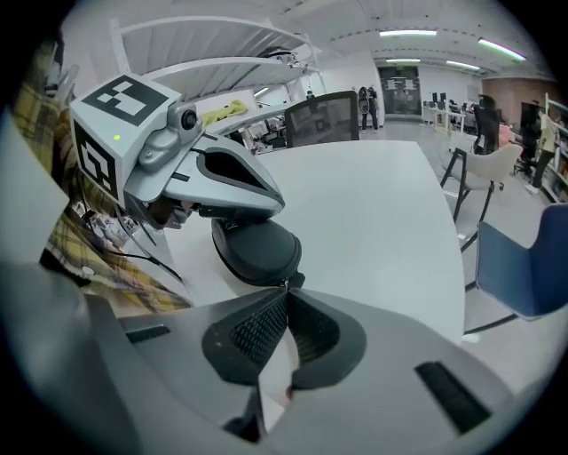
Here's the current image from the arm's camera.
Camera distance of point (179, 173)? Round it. 0.08 m
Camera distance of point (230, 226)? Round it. 0.12 m
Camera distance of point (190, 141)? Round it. 0.10 m
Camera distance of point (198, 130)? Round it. 0.10 m
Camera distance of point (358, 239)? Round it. 0.15 m
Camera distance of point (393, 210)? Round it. 0.15 m
